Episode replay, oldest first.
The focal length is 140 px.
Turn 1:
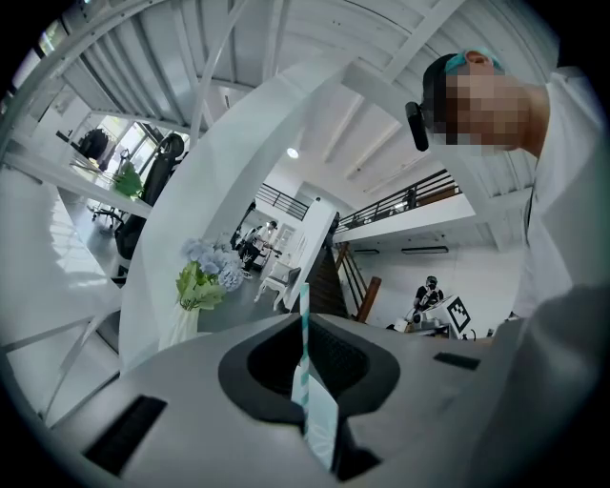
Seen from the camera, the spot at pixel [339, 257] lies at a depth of 4.57 m.
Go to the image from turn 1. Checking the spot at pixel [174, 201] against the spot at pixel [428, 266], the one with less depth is the spot at pixel [174, 201].
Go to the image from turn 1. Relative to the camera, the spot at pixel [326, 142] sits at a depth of 4.71 m.
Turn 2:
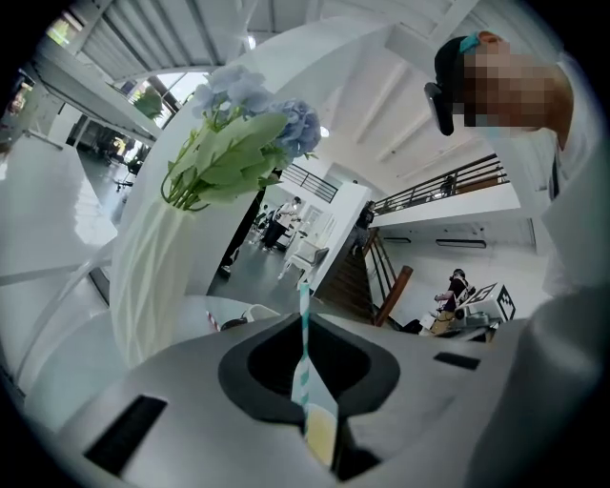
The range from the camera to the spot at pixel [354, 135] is 4.65 m.
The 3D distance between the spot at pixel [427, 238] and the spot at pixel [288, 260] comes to 3.46 m.
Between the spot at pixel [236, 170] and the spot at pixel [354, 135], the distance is 6.45 m.
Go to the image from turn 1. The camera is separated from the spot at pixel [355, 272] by 3.75 m.
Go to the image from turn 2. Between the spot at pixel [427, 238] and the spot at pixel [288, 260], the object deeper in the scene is the spot at pixel [427, 238].
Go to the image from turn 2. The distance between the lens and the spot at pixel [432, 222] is 2.35 m.
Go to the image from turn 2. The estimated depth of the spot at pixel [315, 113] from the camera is 0.08 m.
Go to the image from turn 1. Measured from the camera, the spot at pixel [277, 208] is 5.52 m away.
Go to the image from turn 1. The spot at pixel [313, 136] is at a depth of 4.65 m.
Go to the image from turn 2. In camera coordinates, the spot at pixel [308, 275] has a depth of 2.49 m.
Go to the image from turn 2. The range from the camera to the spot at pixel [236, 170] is 0.09 m.
